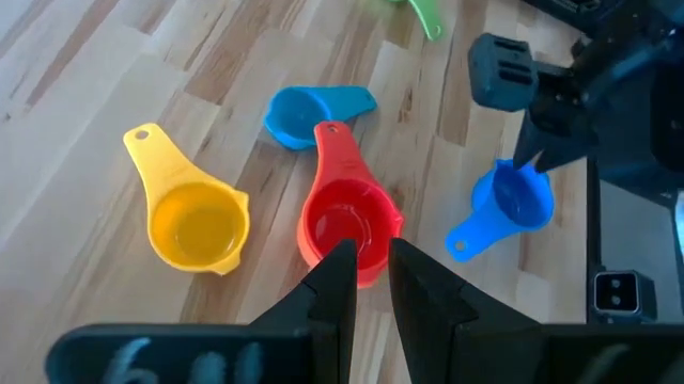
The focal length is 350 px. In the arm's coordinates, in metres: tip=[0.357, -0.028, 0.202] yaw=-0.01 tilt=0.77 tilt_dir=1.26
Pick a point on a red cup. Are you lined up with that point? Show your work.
Red cup: pixel (347, 222)
Where the gripper would land if lowered straight down: (288, 305)
Gap right in the picture: about 0.048 m
Gap up in the picture: about 0.074 m
Picture right, in the arm's axes = (cos(yaw), sin(yaw)) = (cos(-0.01), sin(-0.01)) = (1.000, -0.010)
Picture up, in the arm's axes = (-sin(yaw), cos(yaw)) = (0.010, 1.000)
Move = gap right * picture right + gap up * picture up = 0.048 * (1.000, -0.010) + 0.074 * (0.010, 1.000) = (0.049, 0.074) m
Goal = tip + move = (0.357, -0.028) + (0.049, 0.074) = (0.406, 0.046) m
Length of the move = sqrt(0.049^2 + 0.074^2) = 0.089 m
Lined up (within 0.02 m)? 0.089 >= 0.02, so no
